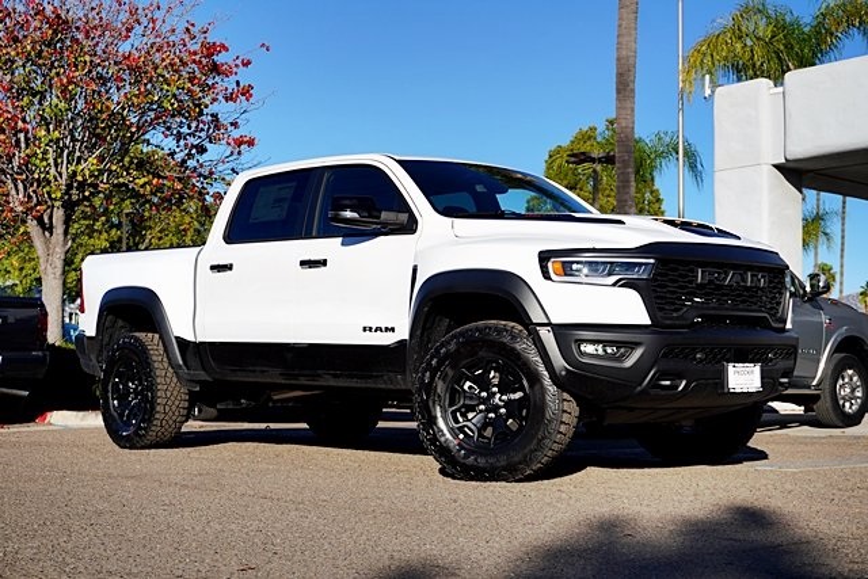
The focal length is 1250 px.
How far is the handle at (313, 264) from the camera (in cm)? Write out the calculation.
Edges: (299, 263), (327, 263)
Real span ≈ 17.9 cm
Span in pixels = 327 − 299 = 28 px
Depth = focal length × real span / span in pixels = 1250 × 17.9 / 28 = 799.1 cm
